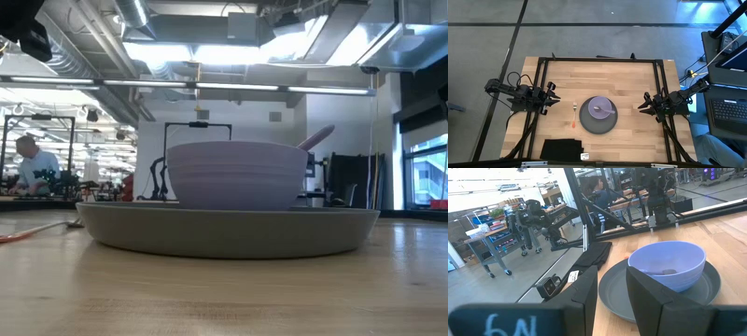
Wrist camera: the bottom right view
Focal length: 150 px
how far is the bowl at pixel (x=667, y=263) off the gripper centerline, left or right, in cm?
right by 16.4 centimetres
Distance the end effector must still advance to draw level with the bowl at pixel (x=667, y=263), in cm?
25.2 centimetres
